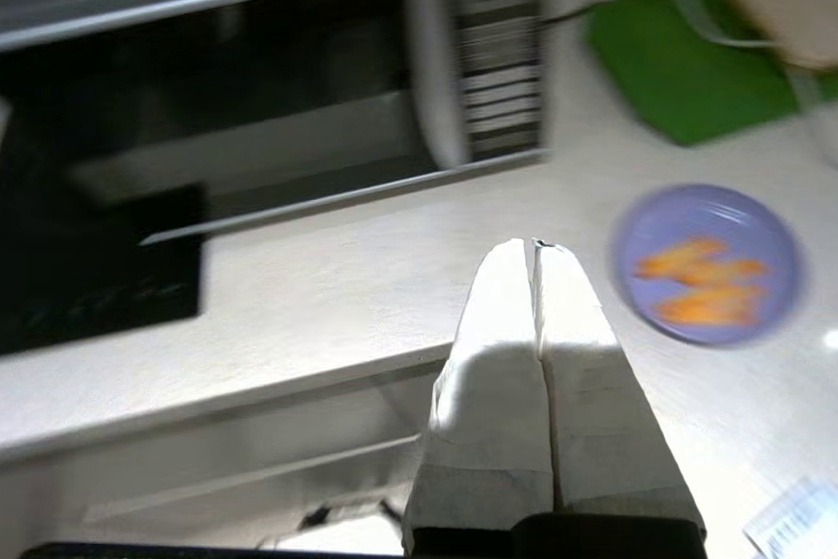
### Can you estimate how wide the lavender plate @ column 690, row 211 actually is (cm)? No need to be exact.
20 cm

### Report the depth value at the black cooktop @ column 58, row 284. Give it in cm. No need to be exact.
66 cm

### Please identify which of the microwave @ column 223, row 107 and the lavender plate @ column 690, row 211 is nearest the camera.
The microwave

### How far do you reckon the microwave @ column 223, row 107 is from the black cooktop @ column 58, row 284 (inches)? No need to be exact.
15 in

